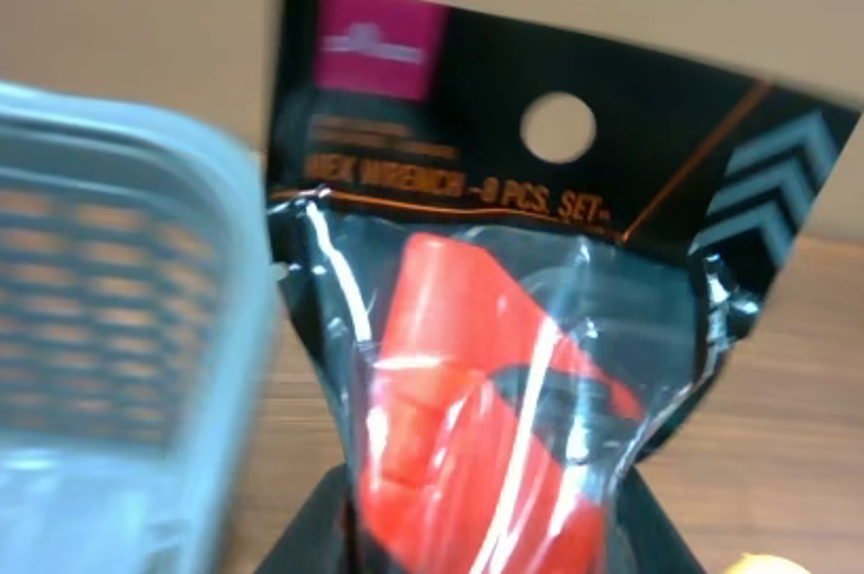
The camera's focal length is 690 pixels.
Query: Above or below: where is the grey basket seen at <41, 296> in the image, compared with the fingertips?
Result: Above.
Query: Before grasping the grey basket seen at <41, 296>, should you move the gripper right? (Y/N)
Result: N.
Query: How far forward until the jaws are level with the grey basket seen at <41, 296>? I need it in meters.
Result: Approximately 0.195 meters.
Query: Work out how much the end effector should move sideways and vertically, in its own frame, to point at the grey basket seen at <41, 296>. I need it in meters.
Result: 0.199 meters left, 0.077 meters down.
